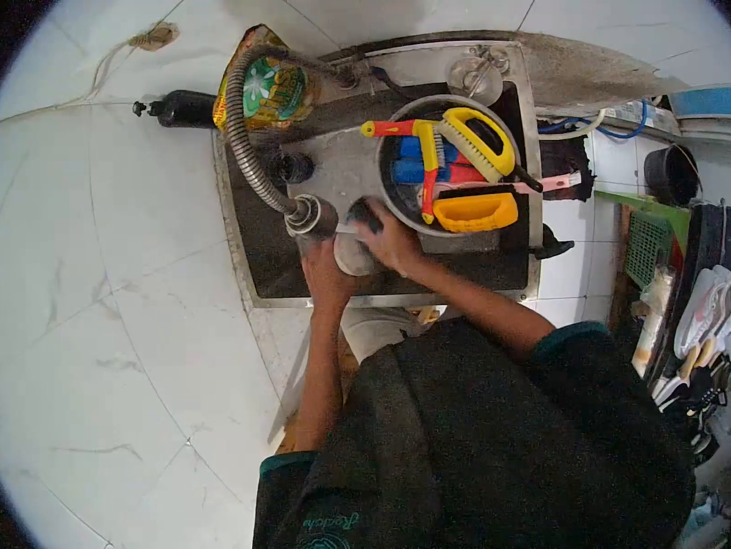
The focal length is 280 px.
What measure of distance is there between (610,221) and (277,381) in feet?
4.85

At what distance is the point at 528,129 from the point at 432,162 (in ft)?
0.58

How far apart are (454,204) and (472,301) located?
0.14 meters

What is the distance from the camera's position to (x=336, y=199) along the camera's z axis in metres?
0.68

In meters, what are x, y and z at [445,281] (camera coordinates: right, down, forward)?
(0.118, 0.010, 0.406)

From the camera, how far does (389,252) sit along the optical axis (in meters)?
0.43

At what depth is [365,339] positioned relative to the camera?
0.60 metres

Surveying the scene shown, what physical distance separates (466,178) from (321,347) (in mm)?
354

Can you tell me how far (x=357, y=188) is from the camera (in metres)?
0.66

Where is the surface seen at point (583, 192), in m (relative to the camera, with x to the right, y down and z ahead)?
(0.944, -0.370, 0.914)

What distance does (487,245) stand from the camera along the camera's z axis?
0.60 m

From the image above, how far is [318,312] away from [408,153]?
0.29m

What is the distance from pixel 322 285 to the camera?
17.33 inches

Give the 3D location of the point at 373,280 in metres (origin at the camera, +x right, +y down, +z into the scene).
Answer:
(0.014, 0.010, 0.494)

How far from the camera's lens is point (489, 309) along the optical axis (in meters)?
0.37

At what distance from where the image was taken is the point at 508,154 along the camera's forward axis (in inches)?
11.72

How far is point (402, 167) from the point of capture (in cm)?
40.9
